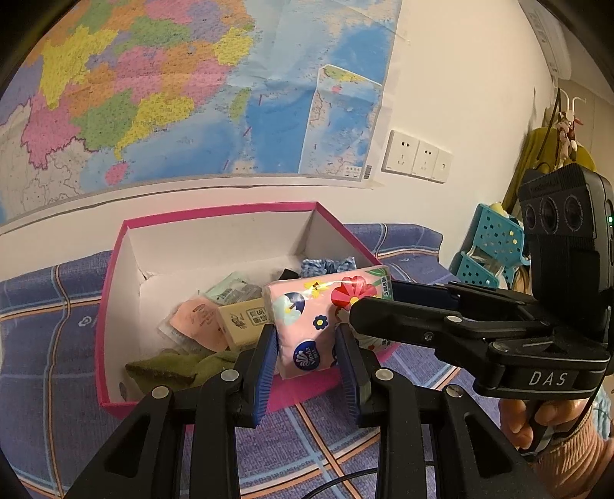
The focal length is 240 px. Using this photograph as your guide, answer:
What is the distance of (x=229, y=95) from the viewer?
0.745 ft

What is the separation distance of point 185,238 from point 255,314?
0.498 feet

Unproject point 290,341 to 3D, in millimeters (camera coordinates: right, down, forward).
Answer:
(-8, 35, 110)

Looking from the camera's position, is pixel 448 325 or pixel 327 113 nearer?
pixel 448 325

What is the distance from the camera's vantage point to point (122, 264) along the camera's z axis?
209mm

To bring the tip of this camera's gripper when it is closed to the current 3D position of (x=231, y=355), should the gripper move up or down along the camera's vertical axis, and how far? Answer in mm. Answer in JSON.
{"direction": "down", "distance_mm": 38}

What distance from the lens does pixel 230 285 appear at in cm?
30.8

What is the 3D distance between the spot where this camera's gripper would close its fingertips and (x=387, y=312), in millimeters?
52

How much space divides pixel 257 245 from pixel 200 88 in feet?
0.803

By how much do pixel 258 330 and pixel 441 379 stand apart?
252 mm

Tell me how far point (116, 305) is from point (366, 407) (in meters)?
0.228

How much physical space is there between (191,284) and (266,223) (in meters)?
0.141

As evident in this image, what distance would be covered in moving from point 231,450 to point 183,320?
21.0 cm

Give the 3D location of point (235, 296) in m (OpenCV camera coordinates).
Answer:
(-0.091, 0.036, 0.287)

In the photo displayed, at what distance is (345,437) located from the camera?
0.193 meters

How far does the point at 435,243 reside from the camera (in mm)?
591

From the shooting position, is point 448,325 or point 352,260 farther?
point 352,260

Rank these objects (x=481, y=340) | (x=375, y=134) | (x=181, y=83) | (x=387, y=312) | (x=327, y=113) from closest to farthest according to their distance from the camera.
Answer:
(x=481, y=340) < (x=387, y=312) < (x=181, y=83) < (x=327, y=113) < (x=375, y=134)

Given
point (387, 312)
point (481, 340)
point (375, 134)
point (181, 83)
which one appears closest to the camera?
point (481, 340)

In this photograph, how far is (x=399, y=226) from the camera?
0.515 m

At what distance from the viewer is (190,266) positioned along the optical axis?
1.044 feet

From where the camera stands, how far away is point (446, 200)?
56.3cm

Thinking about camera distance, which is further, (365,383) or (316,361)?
(316,361)

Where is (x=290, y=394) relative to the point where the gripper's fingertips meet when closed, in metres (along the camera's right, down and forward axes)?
(-0.014, 0.075, 0.054)

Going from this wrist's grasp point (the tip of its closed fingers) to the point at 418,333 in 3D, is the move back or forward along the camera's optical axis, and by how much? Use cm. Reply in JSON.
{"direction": "back", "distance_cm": 4.6}

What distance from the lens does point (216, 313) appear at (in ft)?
0.781

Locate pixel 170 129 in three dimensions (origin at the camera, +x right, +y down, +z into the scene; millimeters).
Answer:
(-170, -172, 221)
